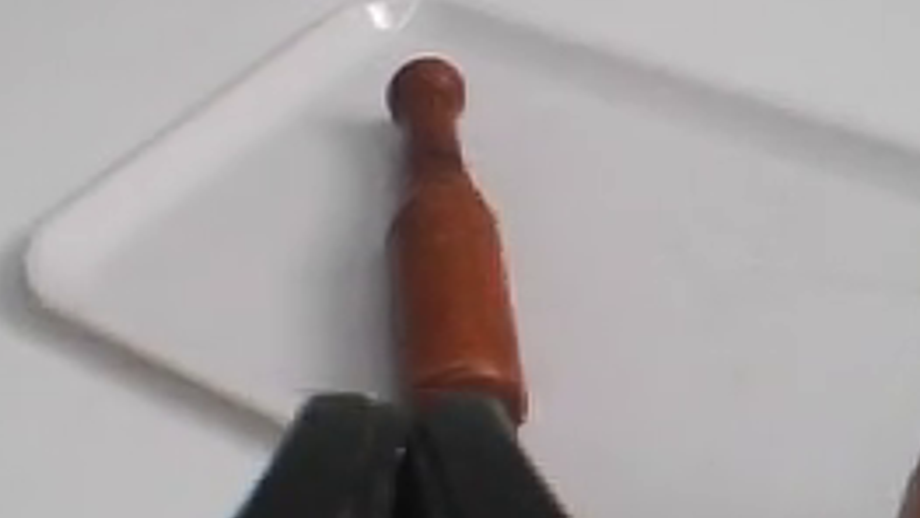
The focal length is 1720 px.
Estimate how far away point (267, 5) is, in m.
0.62
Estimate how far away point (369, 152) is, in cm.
53.9
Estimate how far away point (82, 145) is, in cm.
54.5
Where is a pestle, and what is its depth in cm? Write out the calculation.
Position in the image: (446, 250)
Endpoints: (389, 253), (500, 237)
Size in the image = sqrt((500 - 389)**2 + (253 - 237)**2) = 112 px
Real size ~ 2.9 cm
Depth = focal length * real size / size in the image = 1720 * 2.9 / 112 = 44.5 cm
